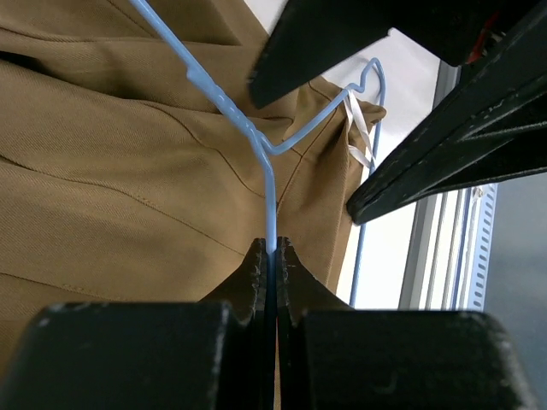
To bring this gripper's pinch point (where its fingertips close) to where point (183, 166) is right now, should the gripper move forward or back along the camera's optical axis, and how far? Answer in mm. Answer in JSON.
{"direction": "forward", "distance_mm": 52}

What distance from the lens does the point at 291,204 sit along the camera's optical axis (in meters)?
0.23

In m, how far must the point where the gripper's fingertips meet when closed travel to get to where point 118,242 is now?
0.08

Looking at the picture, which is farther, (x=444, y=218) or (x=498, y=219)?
(x=498, y=219)

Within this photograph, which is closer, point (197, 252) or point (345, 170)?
point (197, 252)

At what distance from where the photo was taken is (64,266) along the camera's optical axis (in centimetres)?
16.1

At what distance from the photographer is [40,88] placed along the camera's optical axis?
0.16 meters

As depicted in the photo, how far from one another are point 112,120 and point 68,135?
0.071 feet

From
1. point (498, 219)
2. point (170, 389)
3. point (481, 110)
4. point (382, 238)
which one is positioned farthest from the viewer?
point (498, 219)

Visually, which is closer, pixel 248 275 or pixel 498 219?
pixel 248 275

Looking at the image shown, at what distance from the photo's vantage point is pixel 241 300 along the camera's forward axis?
0.08 metres

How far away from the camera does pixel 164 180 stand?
19.5 cm

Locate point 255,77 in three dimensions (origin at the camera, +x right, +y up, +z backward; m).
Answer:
(-0.007, 0.050, -0.134)

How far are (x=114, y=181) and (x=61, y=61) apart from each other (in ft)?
0.21

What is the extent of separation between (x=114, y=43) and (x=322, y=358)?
19.8 cm

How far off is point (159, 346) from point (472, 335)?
1.19 inches

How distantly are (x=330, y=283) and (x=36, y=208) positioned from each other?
18.3 centimetres

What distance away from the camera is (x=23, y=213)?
0.505ft

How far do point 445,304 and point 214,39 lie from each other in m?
0.33

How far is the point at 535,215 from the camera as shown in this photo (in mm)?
505

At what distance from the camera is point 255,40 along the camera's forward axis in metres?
0.23

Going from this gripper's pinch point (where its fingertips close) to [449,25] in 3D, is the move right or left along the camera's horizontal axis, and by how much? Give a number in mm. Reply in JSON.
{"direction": "right", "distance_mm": 71}

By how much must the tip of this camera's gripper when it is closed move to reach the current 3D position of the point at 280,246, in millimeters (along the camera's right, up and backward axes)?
(4, 0, 19)

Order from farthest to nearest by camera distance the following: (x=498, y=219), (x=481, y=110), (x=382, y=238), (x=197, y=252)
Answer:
(x=498, y=219) > (x=382, y=238) > (x=197, y=252) > (x=481, y=110)

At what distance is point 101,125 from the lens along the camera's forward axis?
17.0 cm

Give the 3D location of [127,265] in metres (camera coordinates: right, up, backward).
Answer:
(-0.078, -0.034, -0.177)

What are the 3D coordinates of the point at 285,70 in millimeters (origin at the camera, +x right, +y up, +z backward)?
(4, 55, -138)
